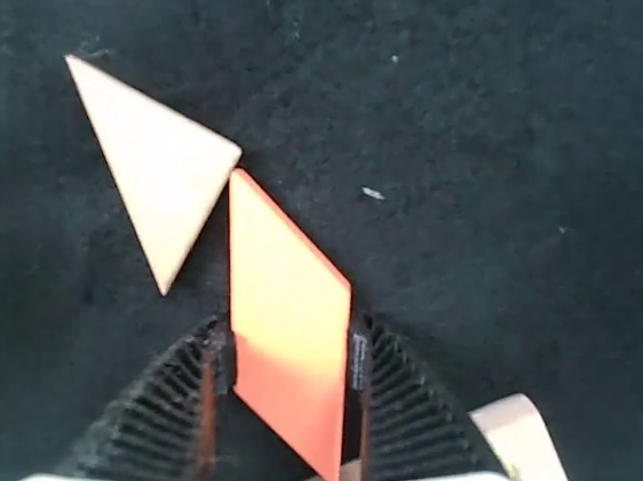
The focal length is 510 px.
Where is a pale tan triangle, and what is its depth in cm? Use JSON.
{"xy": [159, 165], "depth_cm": 10.6}
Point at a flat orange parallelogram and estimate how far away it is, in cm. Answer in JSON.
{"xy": [288, 267], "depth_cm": 11.4}
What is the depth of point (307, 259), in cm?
11.3
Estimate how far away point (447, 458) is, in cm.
8.6
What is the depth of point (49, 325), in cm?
11.9
